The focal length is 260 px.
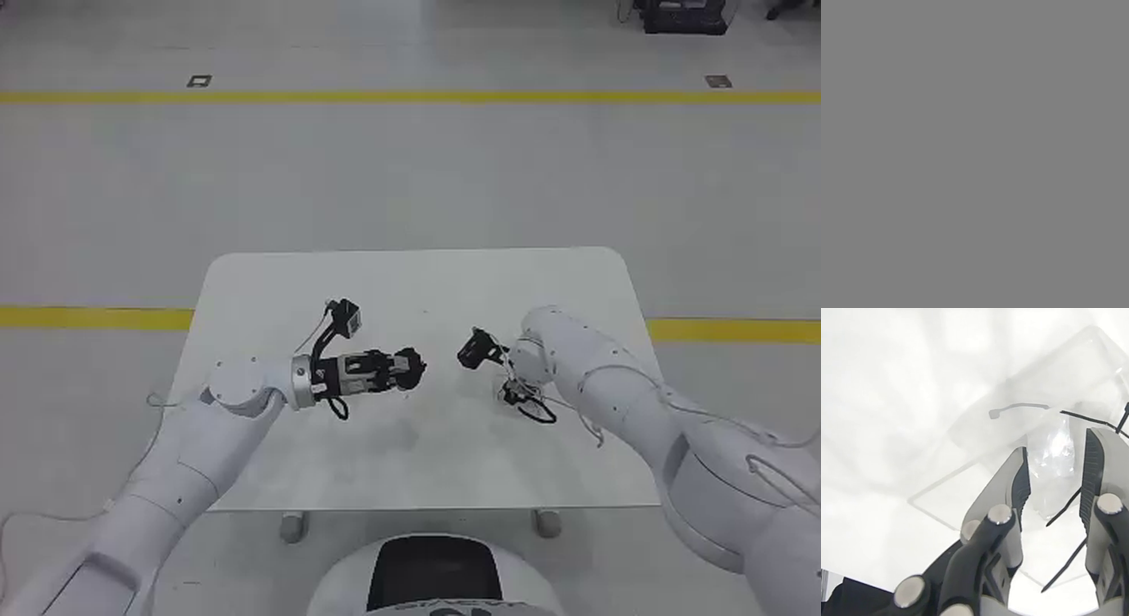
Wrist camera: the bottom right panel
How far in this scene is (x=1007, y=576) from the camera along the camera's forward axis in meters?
0.087

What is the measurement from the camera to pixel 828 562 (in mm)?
242

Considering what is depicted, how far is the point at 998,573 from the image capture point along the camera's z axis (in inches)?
3.22

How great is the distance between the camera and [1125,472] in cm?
8.3

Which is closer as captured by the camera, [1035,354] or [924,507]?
[1035,354]

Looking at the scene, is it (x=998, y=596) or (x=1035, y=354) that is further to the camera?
(x=1035, y=354)

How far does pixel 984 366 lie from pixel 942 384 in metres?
0.021

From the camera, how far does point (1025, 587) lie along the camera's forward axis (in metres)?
0.238

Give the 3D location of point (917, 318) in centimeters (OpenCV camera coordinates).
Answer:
(-2.0, -5.5, 10.6)

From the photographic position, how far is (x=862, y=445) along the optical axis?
155 mm

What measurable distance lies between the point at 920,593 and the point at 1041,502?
0.099 meters

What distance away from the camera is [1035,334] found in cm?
9.7

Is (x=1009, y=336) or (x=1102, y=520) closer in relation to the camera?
(x=1102, y=520)

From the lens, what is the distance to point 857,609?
29.08 inches

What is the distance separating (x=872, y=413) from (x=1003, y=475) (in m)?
0.073

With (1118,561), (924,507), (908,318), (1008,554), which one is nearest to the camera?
(1118,561)

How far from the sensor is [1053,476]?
14.4cm

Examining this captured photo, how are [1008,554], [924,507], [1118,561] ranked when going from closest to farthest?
[1118,561] → [1008,554] → [924,507]

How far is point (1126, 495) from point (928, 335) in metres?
0.098

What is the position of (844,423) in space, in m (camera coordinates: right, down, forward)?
(-0.058, -0.019, 0.148)

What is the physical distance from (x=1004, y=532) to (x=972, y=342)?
2.98 inches

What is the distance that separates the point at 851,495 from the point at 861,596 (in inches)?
26.07

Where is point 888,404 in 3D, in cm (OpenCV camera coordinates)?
(-3.7, -2.7, 13.5)
